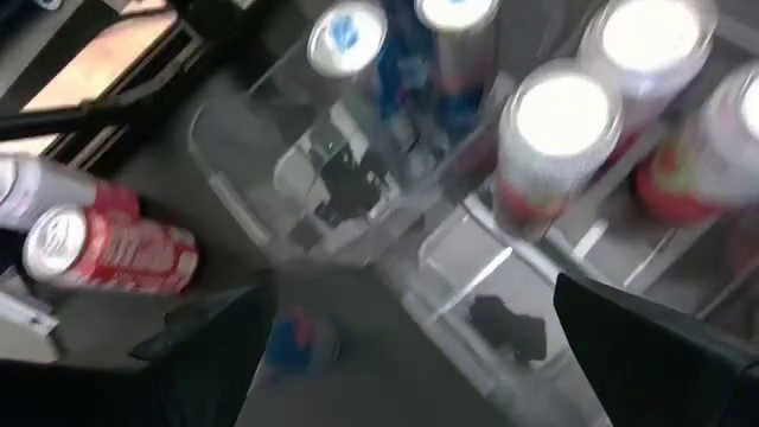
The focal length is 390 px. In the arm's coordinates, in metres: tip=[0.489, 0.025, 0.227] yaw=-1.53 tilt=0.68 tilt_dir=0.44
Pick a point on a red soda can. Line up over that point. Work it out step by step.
Red soda can: pixel (93, 249)
Going straight down, the gripper lands at: (475, 306)
Error right in the image ≈ -0.265 m
Error up in the image ≈ 0.038 m
Image right, in the arm's axes = (cos(yaw), sin(yaw)) = (cos(-1.53), sin(-1.53)) = (0.041, -0.999)
Image up, in the arm's axes = (-sin(yaw), cos(yaw)) = (0.999, 0.041)
Move = error right * image right + error up * image up = -0.265 * (0.041, -0.999) + 0.038 * (0.999, 0.041) = (0.027, 0.266) m
Target = tip + move = (0.489, 0.025) + (0.027, 0.266) = (0.516, 0.291) m
Distance to move = sqrt(0.027^2 + 0.266^2) = 0.267 m
Lined up to begin with (within 0.02 m)? 0.267 >= 0.02, so no
